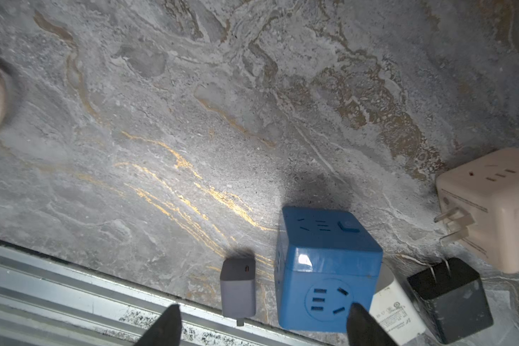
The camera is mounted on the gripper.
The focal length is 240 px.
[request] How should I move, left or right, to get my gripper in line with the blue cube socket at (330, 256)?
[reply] Pretty sure it's right.
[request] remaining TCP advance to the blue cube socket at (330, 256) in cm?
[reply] About 4.8 cm.
